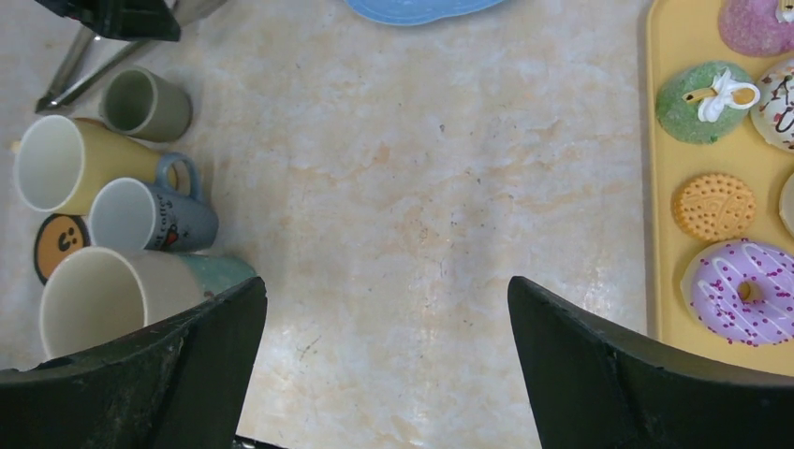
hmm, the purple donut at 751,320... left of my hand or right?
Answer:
Right.
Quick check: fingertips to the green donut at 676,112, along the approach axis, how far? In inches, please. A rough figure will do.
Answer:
Around 6 inches.
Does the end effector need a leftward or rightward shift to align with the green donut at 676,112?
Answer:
Right.
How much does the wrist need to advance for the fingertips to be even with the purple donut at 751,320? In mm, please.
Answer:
Around 37 millimeters.
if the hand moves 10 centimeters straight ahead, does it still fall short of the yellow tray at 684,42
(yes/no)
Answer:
Yes.
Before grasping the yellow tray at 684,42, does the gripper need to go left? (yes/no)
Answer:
No.
